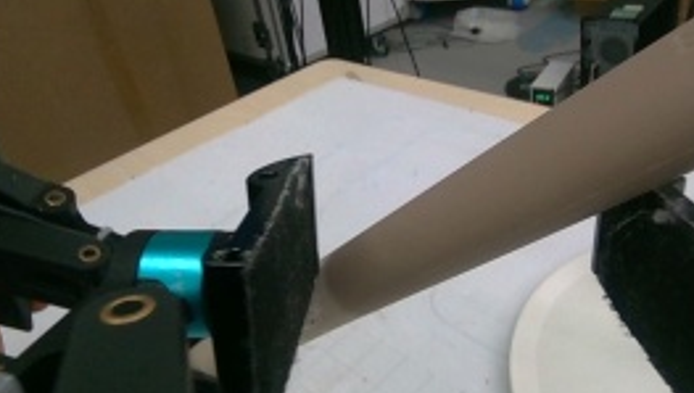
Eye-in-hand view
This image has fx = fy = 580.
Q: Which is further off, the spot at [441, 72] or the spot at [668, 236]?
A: the spot at [441, 72]
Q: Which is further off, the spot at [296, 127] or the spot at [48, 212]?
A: the spot at [296, 127]
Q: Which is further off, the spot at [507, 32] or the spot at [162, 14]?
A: the spot at [507, 32]
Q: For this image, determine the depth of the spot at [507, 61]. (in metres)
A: about 2.35 m
